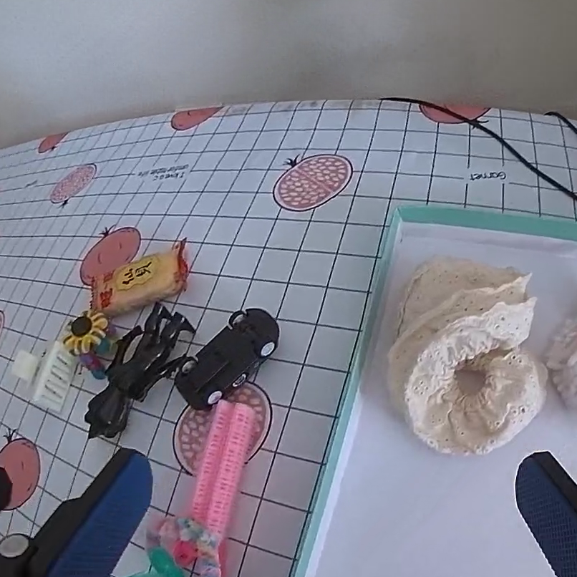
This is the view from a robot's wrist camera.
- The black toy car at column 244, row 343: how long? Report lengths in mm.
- 75 mm, roughly.
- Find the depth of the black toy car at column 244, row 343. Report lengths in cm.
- That's 26.9 cm.
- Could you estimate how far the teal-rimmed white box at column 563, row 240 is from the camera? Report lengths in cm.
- About 26.4 cm from the camera.
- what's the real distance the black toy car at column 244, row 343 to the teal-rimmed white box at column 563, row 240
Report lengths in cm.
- It comes to 22.0 cm.
